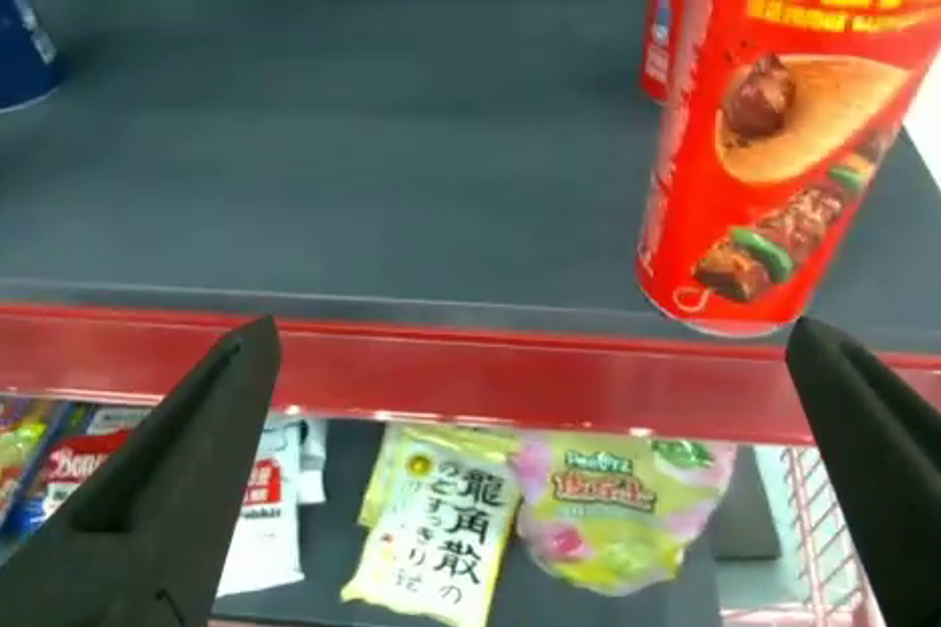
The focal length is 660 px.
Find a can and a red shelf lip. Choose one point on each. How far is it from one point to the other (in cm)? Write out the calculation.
Can: at (796, 69), depth ≈ 16.1 cm
Red shelf lip: at (698, 390), depth ≈ 24.2 cm
Offset across the image ≈ 8.2 cm
Depth offset = 24.2 - 16.1 = 8.1 cm
Total distance = √(offset across the image² + depth offset²) = √(8.2² + 8.1²) = 11.5 cm
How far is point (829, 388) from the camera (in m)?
0.108
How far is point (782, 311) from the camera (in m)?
0.224
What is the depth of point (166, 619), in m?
0.079
